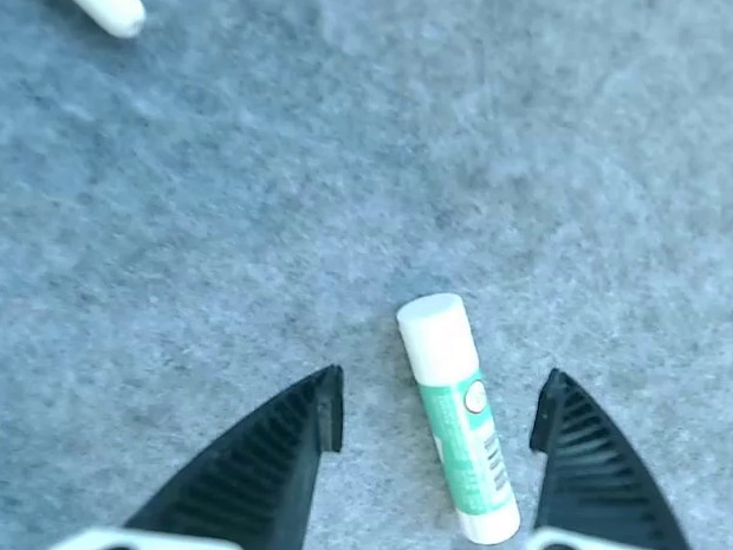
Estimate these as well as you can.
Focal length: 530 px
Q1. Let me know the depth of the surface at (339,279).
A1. approx. 16.0 cm

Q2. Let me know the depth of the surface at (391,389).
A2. approx. 17.0 cm

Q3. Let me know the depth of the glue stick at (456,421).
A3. approx. 15.8 cm

